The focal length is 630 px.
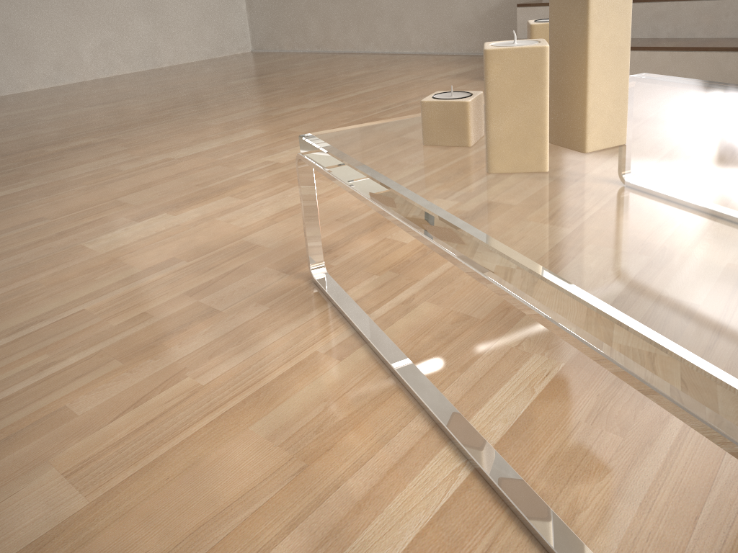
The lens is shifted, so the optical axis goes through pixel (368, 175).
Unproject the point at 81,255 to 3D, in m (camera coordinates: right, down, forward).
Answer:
(-0.56, 0.16, 1.22)

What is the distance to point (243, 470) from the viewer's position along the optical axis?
64 centimetres

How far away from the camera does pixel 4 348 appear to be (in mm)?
912

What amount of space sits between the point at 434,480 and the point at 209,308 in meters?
0.49

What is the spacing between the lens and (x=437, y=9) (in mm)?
3648

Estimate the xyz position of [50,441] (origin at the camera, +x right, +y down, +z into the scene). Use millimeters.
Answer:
(-358, 299, 708)

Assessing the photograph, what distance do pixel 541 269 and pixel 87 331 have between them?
0.74 metres

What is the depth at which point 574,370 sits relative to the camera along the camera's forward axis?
754mm

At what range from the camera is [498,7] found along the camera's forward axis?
11.1ft

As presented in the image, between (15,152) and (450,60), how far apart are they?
217cm

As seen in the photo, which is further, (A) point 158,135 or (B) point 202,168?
(A) point 158,135

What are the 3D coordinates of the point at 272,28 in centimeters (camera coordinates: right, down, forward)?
(-71, -108, 461)

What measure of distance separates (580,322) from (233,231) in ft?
3.11

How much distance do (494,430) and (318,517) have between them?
204 mm

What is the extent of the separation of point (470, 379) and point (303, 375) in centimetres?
21

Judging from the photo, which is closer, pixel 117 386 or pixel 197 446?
pixel 197 446

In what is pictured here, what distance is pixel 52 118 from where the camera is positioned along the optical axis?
2712 mm

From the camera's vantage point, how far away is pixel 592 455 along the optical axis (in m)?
0.62

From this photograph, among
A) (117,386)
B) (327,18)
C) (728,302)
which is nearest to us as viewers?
(728,302)

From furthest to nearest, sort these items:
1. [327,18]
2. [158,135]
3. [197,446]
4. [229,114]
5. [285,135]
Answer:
[327,18] > [229,114] > [158,135] > [285,135] > [197,446]

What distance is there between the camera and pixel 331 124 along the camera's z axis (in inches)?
84.8

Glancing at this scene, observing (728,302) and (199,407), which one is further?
(199,407)

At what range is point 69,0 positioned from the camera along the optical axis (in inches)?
148
